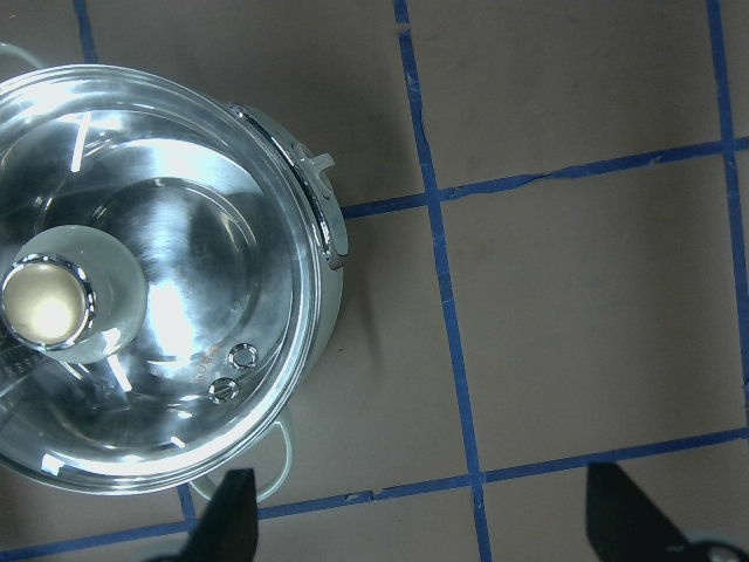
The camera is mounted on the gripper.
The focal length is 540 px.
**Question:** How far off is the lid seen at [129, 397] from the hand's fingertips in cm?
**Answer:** 27.7 cm

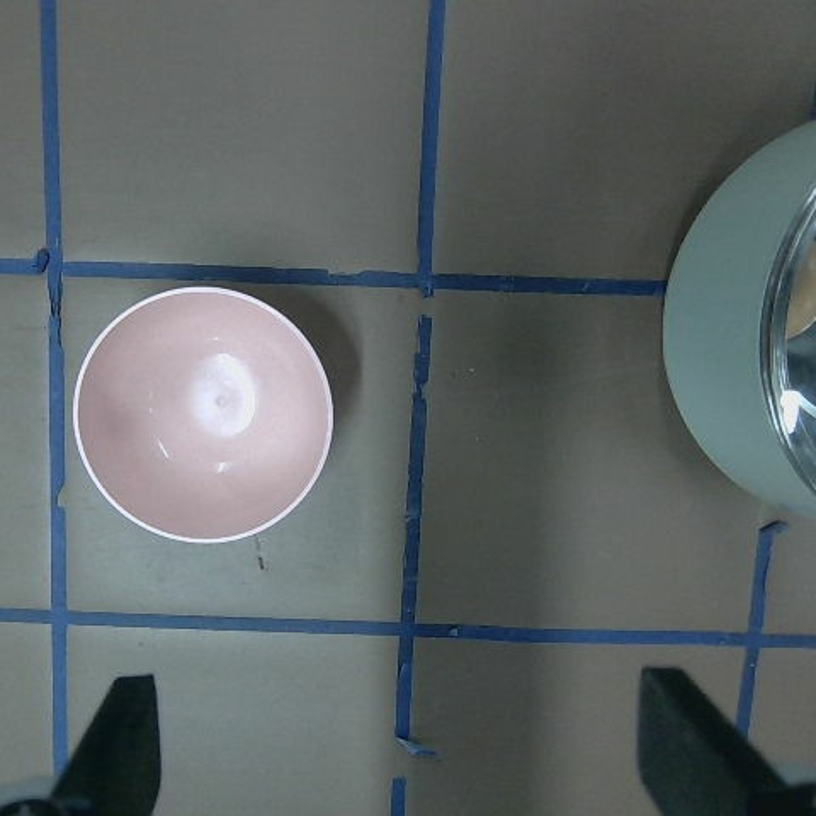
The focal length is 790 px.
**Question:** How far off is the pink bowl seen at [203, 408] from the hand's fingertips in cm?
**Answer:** 36.4 cm

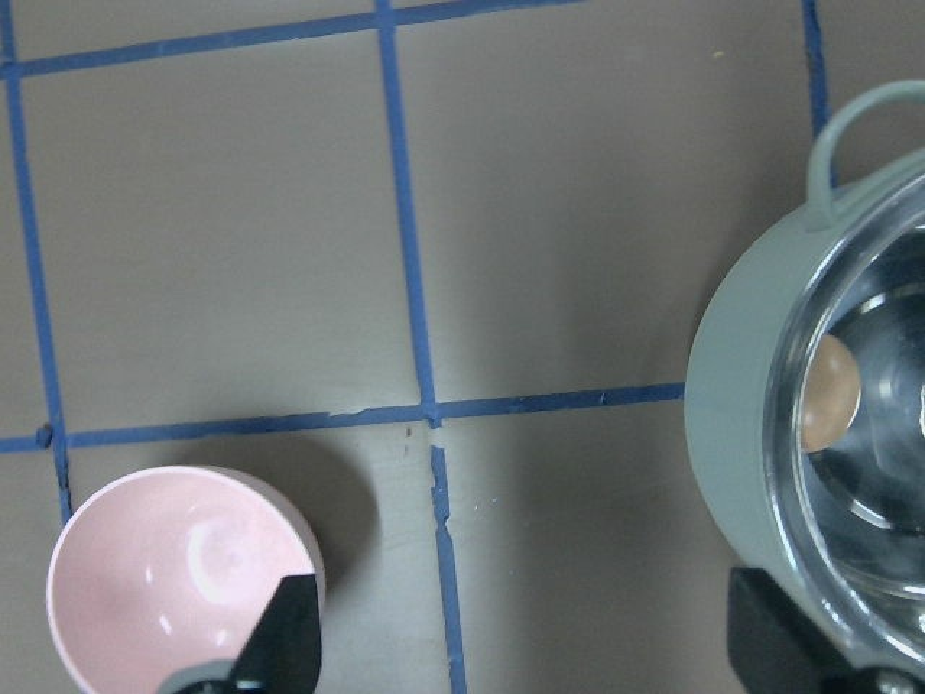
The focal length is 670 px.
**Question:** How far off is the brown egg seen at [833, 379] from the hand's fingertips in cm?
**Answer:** 22.6 cm

